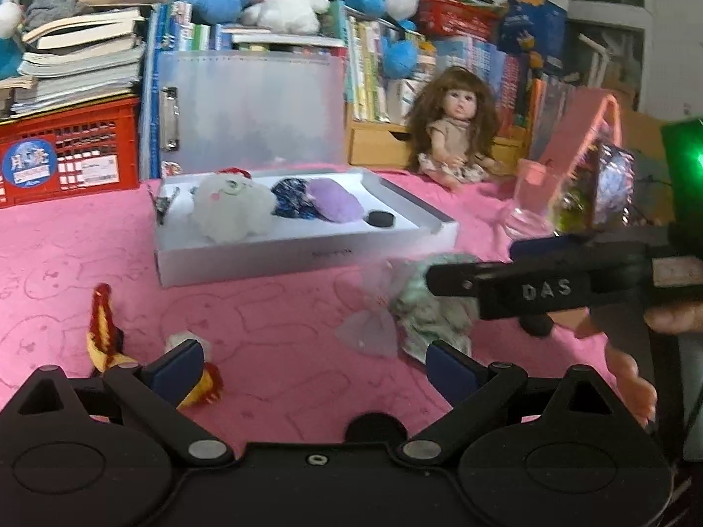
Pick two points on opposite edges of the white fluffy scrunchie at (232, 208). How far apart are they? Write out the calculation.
Real size: about 8.3 cm
Opposite edges: (193, 206), (272, 211)
Size in the image = sqrt((272 - 193)^2 + (211 - 206)^2) = 79 px
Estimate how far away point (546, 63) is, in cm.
70.7
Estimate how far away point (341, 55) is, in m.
0.588
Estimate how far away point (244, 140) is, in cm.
57.6
